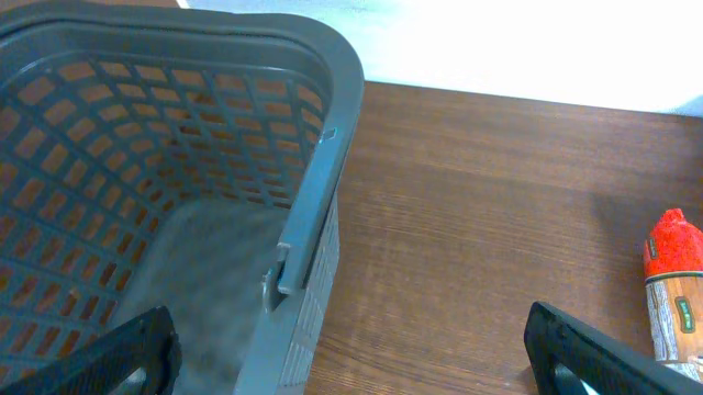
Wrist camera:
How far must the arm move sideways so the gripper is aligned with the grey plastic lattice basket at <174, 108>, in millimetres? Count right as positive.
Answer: -160
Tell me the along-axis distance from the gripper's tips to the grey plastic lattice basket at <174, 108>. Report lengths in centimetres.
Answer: 24.9
